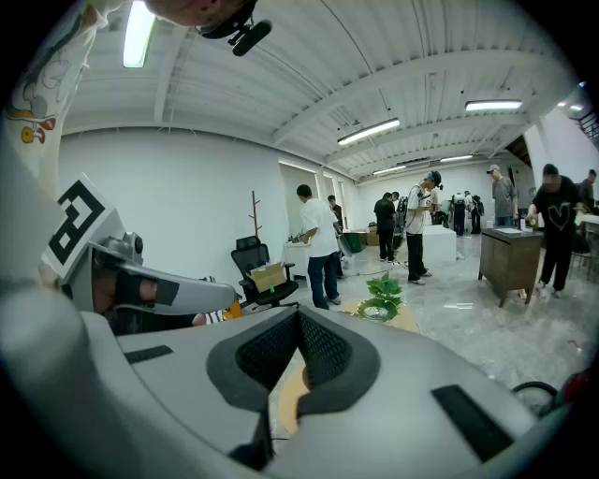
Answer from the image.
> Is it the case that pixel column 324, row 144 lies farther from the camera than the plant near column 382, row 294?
Yes
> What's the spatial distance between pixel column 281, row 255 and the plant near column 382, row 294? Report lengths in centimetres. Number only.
199.8
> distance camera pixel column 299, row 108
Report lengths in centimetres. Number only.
173.2
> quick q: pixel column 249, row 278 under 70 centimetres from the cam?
No
